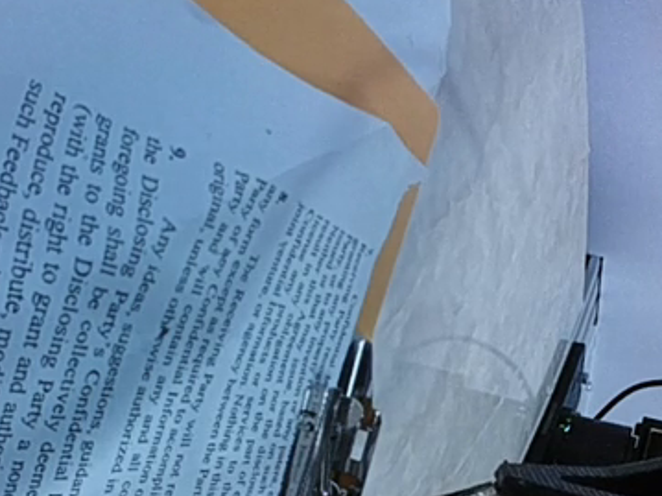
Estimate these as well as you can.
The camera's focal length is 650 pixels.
Depth reading at the surface at (284, 417)?
A: 3.5 inches
B: 5.6 inches
C: 2.1 inches
D: 9.1 inches
B
From where this photo was taken, how far away is the surface at (54, 384)?
A: 14.2 inches
B: 28.5 inches
C: 7.0 inches
D: 3.5 inches
D
Camera-wise, the surface at (574, 351) or the surface at (109, 148), which is closer?
A: the surface at (574, 351)
B: the surface at (109, 148)
B
At what distance from the camera does the surface at (360, 236) appear?
A: 6.4 inches
B: 9.6 inches
C: 2.8 inches
D: 4.3 inches
A
depth from camera for the surface at (354, 48)
A: 2.2 inches
B: 6.0 inches
C: 3.1 inches
D: 4.3 inches
B
For this image, determine the depth of the surface at (567, 148).
A: 16.0 inches
B: 8.6 inches
A
